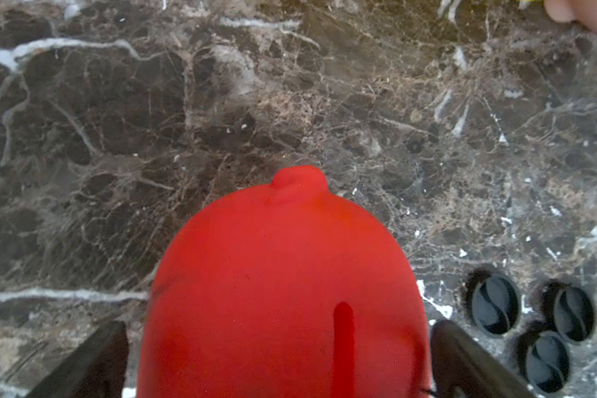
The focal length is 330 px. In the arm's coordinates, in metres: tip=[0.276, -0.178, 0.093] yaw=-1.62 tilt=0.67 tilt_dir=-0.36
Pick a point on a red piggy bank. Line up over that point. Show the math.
Red piggy bank: at (282, 307)
Where the gripper would land: (276, 339)
Gap right in the picture ≈ -0.001 m
Gap up in the picture ≈ 0.011 m
Picture right, in the arm's axes = (cos(yaw), sin(yaw)) = (cos(-1.62), sin(-1.62)) = (-0.049, -0.999)
Picture up, in the arm's axes = (-sin(yaw), cos(yaw)) = (0.999, -0.049)
Move = gap right · picture right + gap up · picture up = -0.001 · (-0.049, -0.999) + 0.011 · (0.999, -0.049) = (0.011, 0.000) m
New position = tip + move = (0.276, -0.178) + (0.011, 0.000) = (0.287, -0.178) m
Length of the move = √(0.011² + 0.000²) = 0.011 m
Lined up already (within 0.02 m)? 0.011 < 0.02, so yes
